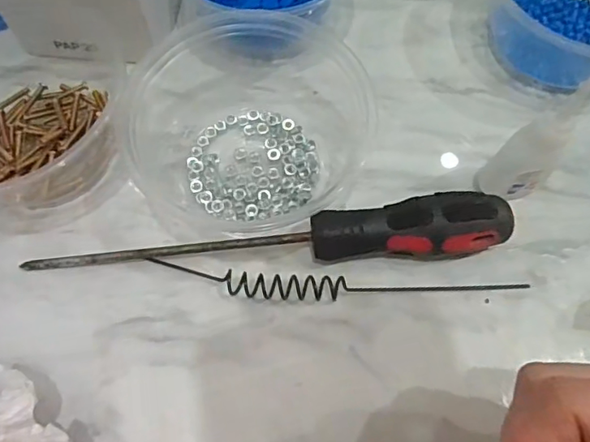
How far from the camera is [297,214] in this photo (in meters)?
0.267

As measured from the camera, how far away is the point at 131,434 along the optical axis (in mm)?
238

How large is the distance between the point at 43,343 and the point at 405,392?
0.172m

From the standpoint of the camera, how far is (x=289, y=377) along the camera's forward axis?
0.248m

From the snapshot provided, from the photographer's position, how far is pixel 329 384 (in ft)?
0.813

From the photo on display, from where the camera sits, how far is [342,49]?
12.29 inches

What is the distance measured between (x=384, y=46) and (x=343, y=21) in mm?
32

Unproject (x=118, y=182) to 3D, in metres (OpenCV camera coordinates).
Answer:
(-0.097, -0.022, 0.277)

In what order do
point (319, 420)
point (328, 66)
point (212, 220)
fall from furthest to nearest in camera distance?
point (328, 66) → point (212, 220) → point (319, 420)

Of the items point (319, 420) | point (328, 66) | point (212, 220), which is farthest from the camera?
point (328, 66)

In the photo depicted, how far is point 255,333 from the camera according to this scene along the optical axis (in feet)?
0.834

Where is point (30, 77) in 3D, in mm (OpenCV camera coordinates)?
(-163, -88, 300)

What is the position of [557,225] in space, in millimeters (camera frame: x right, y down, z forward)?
(136, 1, 277)

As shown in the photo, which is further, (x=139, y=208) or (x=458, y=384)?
(x=139, y=208)

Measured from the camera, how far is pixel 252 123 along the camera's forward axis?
0.289 meters

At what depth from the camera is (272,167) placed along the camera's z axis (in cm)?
27.9

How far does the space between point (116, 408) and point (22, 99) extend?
18.0cm

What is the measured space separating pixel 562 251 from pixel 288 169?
145 mm

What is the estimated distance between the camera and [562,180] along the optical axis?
285 millimetres

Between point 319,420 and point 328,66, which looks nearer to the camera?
point 319,420

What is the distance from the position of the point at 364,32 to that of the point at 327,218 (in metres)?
0.140

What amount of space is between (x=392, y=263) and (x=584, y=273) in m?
0.094
